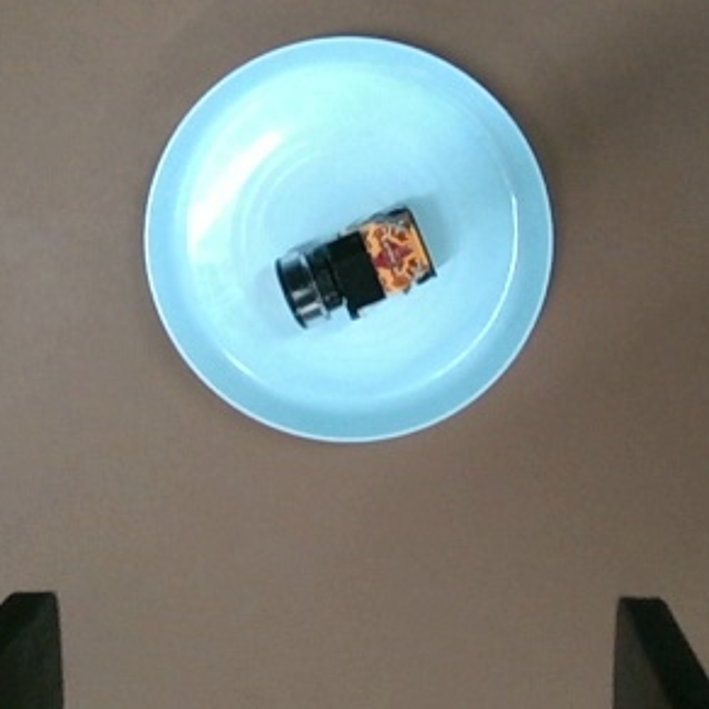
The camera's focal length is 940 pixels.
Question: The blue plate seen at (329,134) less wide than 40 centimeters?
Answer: yep

